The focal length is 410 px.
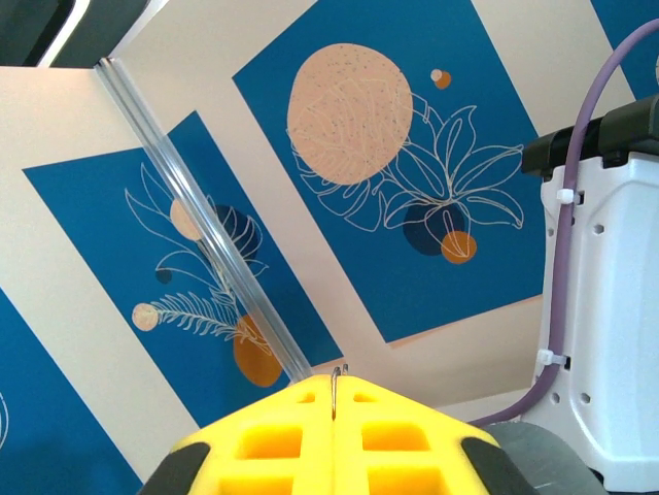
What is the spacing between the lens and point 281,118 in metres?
0.769

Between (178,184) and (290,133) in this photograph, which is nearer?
(290,133)

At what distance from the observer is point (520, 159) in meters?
0.635

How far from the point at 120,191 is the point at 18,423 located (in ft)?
1.398

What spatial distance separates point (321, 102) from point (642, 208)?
0.596m

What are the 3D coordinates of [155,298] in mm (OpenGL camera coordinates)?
(-324, -96, -751)

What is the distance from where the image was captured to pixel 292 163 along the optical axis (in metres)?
0.794

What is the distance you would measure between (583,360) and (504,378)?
60.8 centimetres

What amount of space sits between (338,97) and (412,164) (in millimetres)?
177

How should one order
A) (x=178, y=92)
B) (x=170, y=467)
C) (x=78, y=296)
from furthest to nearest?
(x=178, y=92)
(x=78, y=296)
(x=170, y=467)

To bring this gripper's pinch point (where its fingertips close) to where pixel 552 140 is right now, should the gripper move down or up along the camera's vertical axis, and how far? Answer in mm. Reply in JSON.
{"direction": "up", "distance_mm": 104}

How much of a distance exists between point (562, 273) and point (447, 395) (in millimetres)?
664

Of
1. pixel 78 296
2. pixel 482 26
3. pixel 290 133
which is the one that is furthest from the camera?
pixel 290 133

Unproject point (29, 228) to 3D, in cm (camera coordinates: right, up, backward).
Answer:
(-46.8, 2.9, -62.3)

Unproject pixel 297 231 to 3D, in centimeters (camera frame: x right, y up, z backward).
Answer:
(-6.9, 3.2, -84.3)

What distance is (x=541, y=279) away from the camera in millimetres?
683

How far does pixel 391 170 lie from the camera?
72.3 cm

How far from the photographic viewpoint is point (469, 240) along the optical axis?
0.710 meters

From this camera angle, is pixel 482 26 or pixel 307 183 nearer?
pixel 482 26

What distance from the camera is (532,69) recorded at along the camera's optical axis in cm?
58.8

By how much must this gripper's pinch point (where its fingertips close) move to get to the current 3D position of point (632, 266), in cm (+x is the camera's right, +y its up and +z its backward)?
(16.3, 2.4, -12.4)

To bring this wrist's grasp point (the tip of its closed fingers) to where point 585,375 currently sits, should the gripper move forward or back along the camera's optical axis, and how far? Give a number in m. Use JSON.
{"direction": "forward", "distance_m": 0.129}

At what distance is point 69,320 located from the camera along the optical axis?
616 millimetres

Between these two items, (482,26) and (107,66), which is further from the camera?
(107,66)

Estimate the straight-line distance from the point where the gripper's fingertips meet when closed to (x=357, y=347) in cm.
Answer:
81.2

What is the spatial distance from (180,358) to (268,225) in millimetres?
314

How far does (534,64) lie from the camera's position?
585 millimetres
